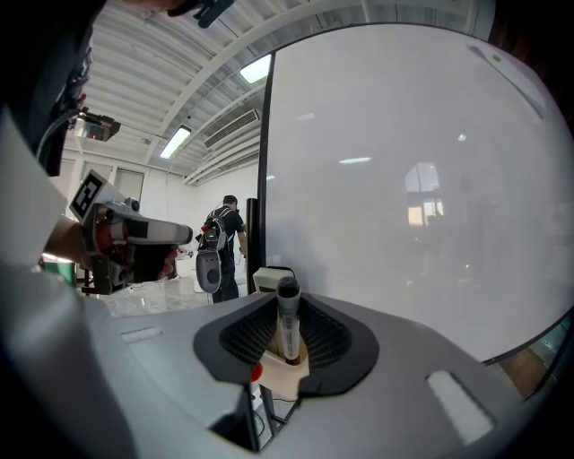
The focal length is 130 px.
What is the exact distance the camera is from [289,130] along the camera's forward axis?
23.1cm

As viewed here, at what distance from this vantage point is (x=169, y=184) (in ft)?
10.196

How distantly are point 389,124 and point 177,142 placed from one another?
2.964 meters

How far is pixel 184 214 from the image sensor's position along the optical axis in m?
3.450

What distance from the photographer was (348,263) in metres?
0.183

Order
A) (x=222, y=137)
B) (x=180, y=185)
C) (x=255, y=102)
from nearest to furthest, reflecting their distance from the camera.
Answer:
1. (x=255, y=102)
2. (x=222, y=137)
3. (x=180, y=185)

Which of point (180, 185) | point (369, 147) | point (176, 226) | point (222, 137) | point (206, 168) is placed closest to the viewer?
point (176, 226)

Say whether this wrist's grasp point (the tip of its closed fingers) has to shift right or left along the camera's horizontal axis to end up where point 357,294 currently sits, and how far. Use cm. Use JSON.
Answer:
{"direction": "right", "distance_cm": 10.8}

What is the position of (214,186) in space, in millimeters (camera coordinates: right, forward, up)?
(-1962, 3272, 1080)

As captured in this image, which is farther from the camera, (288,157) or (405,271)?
(288,157)

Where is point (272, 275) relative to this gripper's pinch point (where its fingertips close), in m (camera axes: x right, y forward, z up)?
(-0.014, 0.063, -0.011)

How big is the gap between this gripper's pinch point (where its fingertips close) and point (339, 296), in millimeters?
128

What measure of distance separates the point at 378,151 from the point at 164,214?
4569mm

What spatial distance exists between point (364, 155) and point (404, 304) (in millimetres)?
225

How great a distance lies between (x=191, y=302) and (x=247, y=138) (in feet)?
9.683

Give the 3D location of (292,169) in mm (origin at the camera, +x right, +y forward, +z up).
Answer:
(8, 226, 99)

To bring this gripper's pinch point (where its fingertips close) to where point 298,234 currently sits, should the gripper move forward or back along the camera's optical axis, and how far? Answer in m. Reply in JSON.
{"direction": "forward", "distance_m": 0.113}

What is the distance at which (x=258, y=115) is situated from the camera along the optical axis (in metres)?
1.582

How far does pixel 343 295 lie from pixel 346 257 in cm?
5.9

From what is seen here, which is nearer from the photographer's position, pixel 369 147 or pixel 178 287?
pixel 369 147

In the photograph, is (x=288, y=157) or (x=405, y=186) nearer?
(x=405, y=186)

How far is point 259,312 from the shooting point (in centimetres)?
7.8

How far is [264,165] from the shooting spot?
0.252m

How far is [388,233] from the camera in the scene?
158mm

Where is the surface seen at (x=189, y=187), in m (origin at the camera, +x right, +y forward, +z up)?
(-3.080, 3.594, 1.208)

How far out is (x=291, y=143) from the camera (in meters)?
0.229

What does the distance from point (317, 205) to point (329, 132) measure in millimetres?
130
